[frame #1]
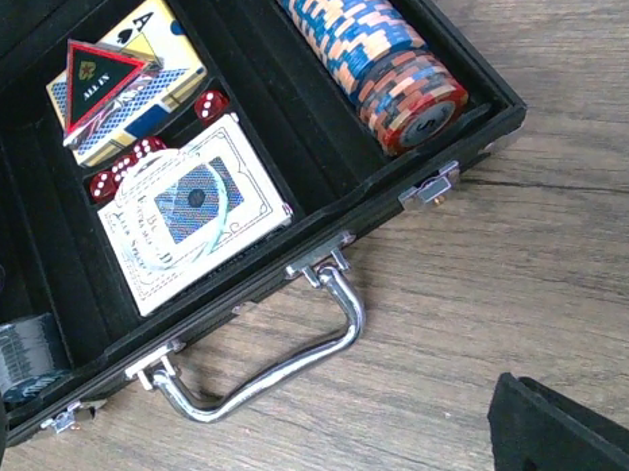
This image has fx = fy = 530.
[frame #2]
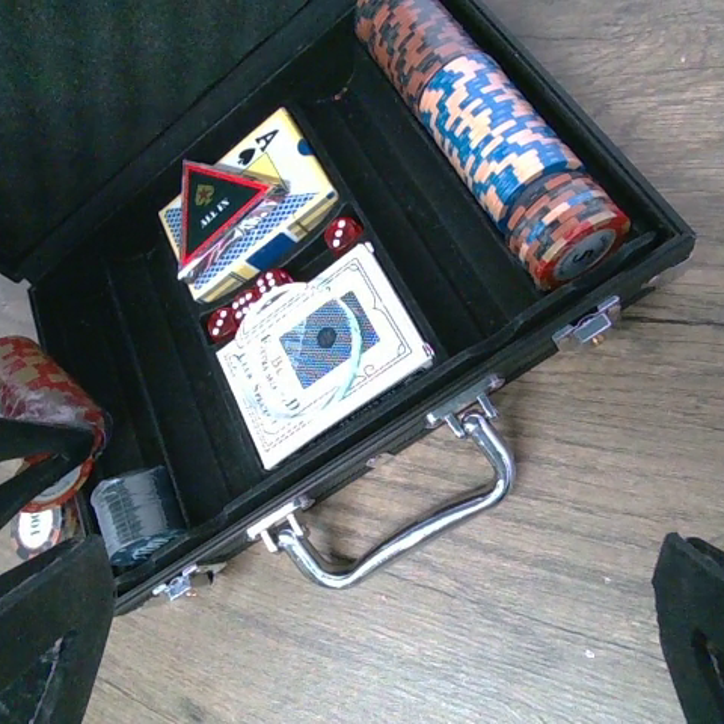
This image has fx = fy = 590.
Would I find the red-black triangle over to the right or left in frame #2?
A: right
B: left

B

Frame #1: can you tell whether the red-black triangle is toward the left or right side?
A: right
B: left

B

